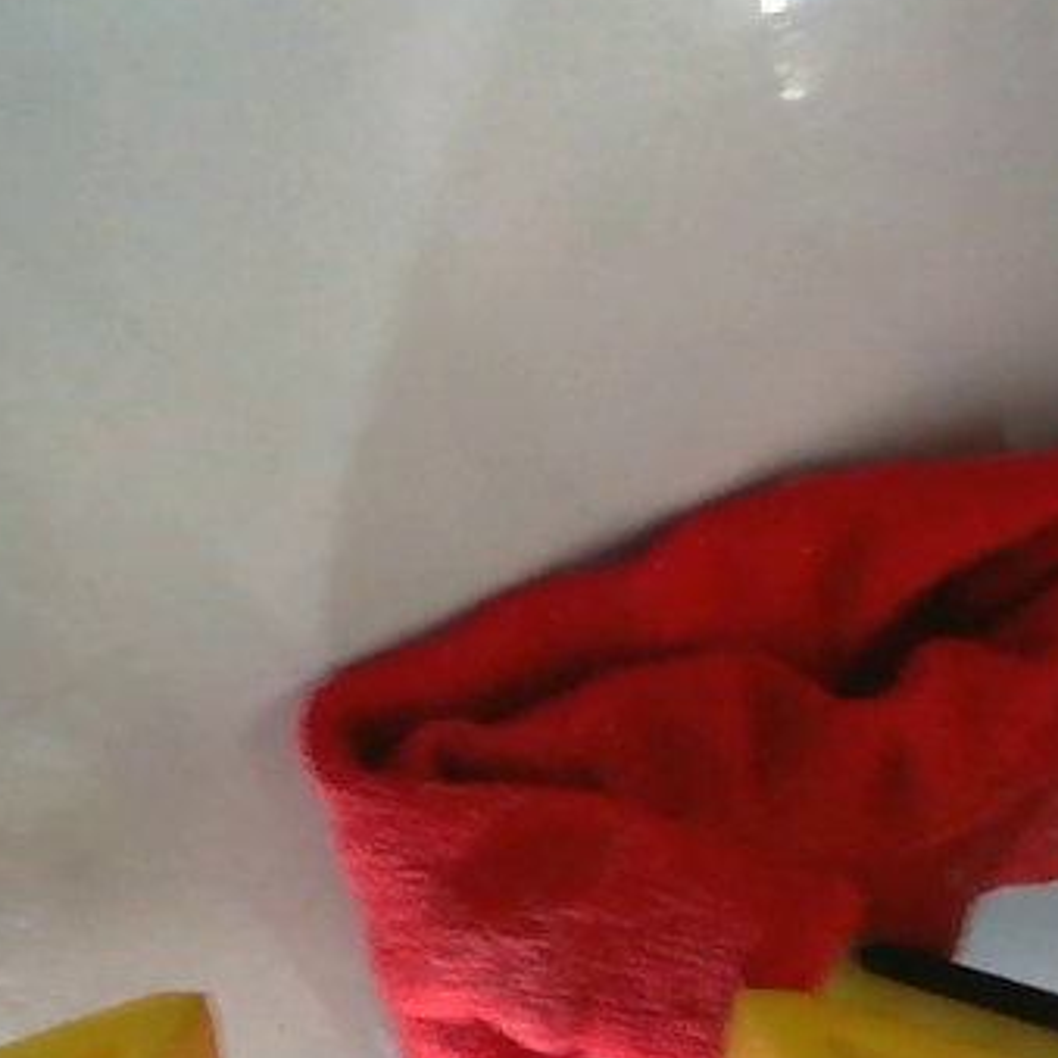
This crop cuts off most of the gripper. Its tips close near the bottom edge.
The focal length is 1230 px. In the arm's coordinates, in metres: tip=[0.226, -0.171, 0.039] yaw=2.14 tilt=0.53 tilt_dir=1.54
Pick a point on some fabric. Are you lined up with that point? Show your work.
Fabric: pixel (862, 700)
Spot straight below the gripper: (425, 966)
Error right in the picture ≈ 0.042 m
Error up in the picture ≈ 0.010 m
Picture right, in the arm's axes = (cos(yaw), sin(yaw)) = (cos(2.14), sin(2.14)) = (-0.539, 0.842)
Picture up, in the arm's axes = (-sin(yaw), cos(yaw)) = (-0.842, -0.539)
Move = error right × picture right + error up × picture up = 0.042 × (-0.539, 0.842) + 0.010 × (-0.842, -0.539) = (-0.031, 0.030) m
Target = tip + move = (0.226, -0.171) + (-0.031, 0.030) = (0.195, -0.141) m
Distance to move = √((-0.031)² + 0.030²) = 0.043 m
Lined up (within 0.02 m)? 0.043 ≥ 0.02, so no
